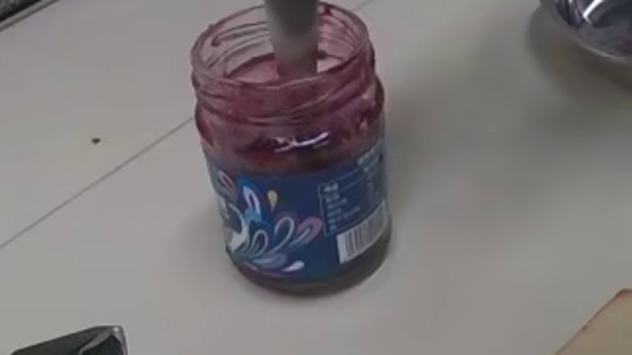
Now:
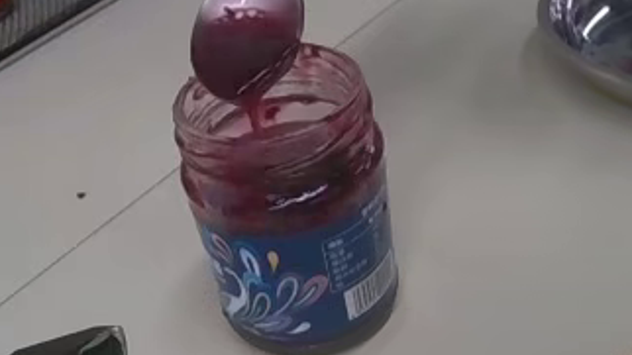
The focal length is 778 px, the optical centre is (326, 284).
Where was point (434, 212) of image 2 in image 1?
[429, 173]
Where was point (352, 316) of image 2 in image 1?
[343, 259]
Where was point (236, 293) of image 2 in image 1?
[238, 229]
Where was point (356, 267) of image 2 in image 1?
[349, 213]
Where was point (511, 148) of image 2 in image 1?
[506, 118]
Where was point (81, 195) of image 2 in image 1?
[96, 140]
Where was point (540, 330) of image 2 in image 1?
[519, 285]
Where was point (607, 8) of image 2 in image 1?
out of view
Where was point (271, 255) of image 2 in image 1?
[271, 194]
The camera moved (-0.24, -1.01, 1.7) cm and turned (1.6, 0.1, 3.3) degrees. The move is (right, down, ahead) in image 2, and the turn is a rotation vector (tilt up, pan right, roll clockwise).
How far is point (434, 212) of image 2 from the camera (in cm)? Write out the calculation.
Match in image 1: (429, 173)
Lens distortion: small
With the camera's turn undone = (429, 173) rotated by (-1.6, -0.1, -3.3) degrees = (421, 189)
Shift in y = 189 − 212 = -23 px
Pixels from centre = 189 − 284 = -95 px
Depth = (focal length × move down − pixels from centre × move ahead) ÷ shift = (778 × (-1.01) − (-95) × 1.7) ÷ (-23) = (-785.78 − (-161.5)) ÷ (-23) = -624.28 ÷ (-23) = 27.1 cm
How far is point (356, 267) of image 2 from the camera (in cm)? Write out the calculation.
Match in image 1: (349, 213)
Lens distortion: small
With the camera's turn undone = (349, 213) rotated by (-1.6, -0.1, -3.3) degrees = (344, 234)
Shift in y = 234 − 267 = -33 px
Pixels from centre = 234 − 284 = -50 px
Depth = (focal length × move down − pixels from centre × move ahead) ÷ shift = (778 × (-1.01) − (-50) × 1.7) ÷ (-33) = (-785.78 − (-85)) ÷ (-33) = -700.78 ÷ (-33) = 21.2 cm
